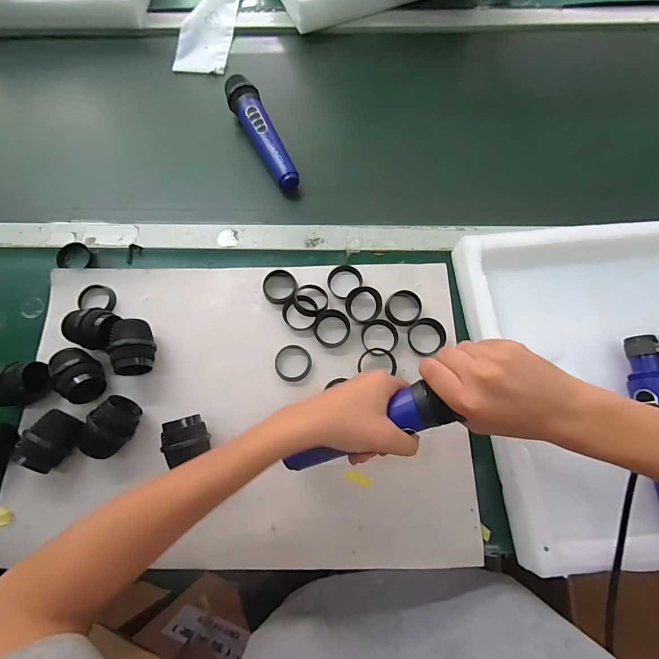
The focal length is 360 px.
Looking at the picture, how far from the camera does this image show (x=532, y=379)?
0.263m

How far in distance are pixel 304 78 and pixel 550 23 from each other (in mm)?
429

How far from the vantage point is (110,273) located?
469 mm

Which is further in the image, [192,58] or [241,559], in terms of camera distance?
[192,58]

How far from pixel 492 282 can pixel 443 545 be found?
0.289 m

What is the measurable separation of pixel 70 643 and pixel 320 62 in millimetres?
784

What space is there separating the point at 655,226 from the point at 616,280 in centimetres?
8.9

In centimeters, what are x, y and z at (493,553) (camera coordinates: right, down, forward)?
(16.7, 22.7, 36.3)

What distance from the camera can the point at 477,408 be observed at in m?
0.269

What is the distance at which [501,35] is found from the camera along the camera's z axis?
2.014 feet

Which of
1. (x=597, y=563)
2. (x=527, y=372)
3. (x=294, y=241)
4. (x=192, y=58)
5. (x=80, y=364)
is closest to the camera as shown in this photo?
(x=527, y=372)

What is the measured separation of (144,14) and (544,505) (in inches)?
36.77

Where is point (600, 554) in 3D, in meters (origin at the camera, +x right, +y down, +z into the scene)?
(0.245, 0.204, 0.323)

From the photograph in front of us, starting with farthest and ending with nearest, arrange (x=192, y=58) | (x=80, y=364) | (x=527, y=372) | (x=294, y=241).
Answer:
(x=192, y=58)
(x=294, y=241)
(x=80, y=364)
(x=527, y=372)

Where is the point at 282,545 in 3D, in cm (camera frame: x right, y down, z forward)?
(-4.9, 22.3, 36.9)

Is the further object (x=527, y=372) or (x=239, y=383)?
(x=239, y=383)

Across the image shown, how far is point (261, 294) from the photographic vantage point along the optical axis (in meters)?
0.453

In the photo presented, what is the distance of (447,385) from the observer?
28.3cm

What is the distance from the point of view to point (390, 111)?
1.966 ft

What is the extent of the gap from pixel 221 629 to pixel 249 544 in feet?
1.964

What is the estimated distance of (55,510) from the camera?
383mm

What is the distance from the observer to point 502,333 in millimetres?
394

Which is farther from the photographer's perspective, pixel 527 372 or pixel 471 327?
pixel 471 327
